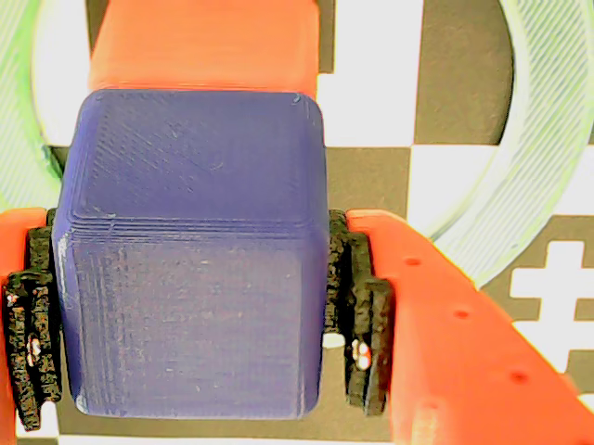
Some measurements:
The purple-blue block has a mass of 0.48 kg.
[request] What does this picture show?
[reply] A close-up of a purple-blue block held between orange gripper fingers with black pads, above a black-and-white patterned surface with pale green rings and an orange object behind.
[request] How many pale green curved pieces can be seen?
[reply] There are two pale green curved pieces.
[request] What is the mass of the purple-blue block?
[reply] The purple-blue block has a mass of 0.48 kg.
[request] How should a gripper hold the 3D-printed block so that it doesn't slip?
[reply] Squeeze it evenly from opposite sides.
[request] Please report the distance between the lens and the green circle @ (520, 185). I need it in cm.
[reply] Measured from the camera, the green circle @ (520, 185) is 7.5 centimeters away.
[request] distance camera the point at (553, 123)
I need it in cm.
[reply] The camera is separated from the point at (553, 123) by 7.2 centimeters.
